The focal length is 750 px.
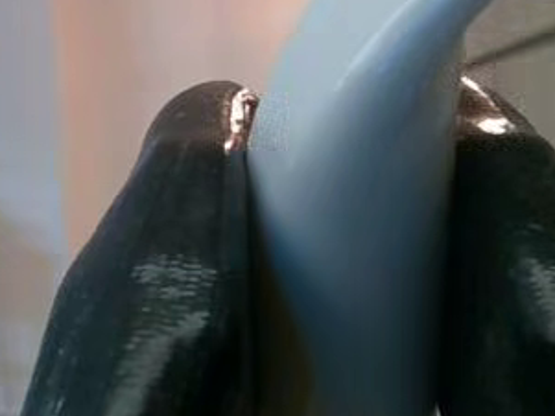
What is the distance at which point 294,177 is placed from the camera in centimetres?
6.4

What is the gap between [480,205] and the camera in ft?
0.219

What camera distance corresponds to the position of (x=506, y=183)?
67mm

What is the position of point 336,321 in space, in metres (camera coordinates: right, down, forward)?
(0.005, 0.010, 0.069)

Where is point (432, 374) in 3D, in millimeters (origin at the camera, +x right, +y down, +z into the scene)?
(15, 16, 75)

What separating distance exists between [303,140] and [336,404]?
0.027 meters

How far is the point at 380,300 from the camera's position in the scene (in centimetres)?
6.9

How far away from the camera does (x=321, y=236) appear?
0.065 metres

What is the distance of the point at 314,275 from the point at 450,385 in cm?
1.5

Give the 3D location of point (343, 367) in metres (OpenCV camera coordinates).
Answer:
(0.006, 0.014, 0.072)

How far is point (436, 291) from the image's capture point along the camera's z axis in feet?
0.231

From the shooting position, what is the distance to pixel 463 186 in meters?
0.069

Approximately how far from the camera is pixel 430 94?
0.060 m

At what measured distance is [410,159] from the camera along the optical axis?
0.063 meters

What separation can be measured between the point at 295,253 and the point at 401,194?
0.010 metres
